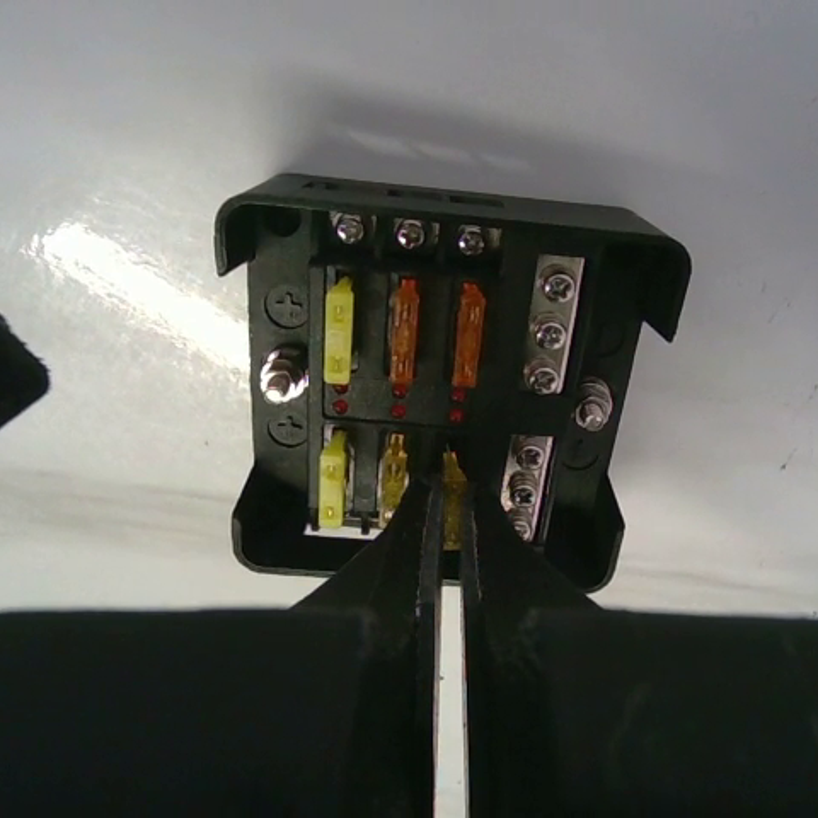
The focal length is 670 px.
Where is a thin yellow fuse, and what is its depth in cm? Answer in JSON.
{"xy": [341, 297], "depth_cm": 12.8}
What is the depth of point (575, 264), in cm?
13.0
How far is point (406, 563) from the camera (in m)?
0.093
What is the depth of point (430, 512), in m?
0.118
